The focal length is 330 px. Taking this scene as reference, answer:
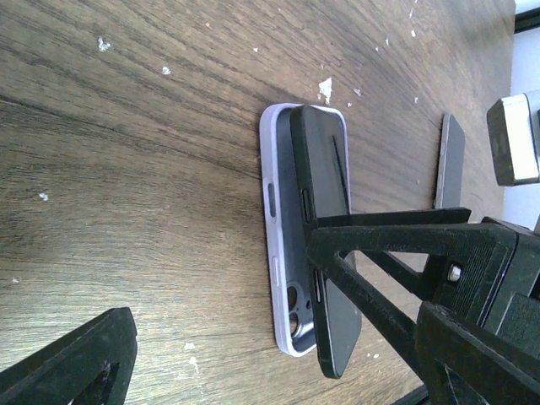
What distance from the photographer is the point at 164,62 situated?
14.6cm

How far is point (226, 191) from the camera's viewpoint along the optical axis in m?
0.172

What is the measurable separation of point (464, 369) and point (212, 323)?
0.405ft

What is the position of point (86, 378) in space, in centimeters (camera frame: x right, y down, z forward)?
(-4.1, 3.8, 7.1)

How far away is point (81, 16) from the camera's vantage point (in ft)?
0.402

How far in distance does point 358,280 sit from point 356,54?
0.191 metres

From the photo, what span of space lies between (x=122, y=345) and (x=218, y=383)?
0.102 metres

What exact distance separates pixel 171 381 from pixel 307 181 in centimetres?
11.6

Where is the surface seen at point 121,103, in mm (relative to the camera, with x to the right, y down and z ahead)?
(-62, -42, 134)

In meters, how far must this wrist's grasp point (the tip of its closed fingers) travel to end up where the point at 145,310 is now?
0.074

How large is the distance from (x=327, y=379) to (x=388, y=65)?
269 mm

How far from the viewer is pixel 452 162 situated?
404 millimetres

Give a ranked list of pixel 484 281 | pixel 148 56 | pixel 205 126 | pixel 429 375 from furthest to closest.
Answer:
1. pixel 205 126
2. pixel 148 56
3. pixel 484 281
4. pixel 429 375

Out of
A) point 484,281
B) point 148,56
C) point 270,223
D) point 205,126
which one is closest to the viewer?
point 484,281

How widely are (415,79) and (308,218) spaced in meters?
0.255

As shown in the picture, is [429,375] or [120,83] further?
[120,83]

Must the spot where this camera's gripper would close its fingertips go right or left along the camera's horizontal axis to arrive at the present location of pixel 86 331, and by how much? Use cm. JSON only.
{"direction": "left", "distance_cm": 4.3}

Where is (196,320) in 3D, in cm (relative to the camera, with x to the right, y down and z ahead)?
(-3.8, 5.6, 16.1)

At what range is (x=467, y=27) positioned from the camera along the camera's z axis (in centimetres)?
46.5

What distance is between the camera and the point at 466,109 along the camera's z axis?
0.470m

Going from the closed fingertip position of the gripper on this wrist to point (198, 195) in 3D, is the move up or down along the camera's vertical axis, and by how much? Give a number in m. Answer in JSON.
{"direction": "up", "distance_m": 0.040}

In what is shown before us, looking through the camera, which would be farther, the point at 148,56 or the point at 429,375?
the point at 148,56

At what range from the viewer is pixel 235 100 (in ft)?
0.574

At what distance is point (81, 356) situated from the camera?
69 mm

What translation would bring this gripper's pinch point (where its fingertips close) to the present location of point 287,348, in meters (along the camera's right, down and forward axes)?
(0.007, 0.048, 0.097)

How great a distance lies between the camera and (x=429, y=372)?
87mm

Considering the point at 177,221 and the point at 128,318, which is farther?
the point at 177,221
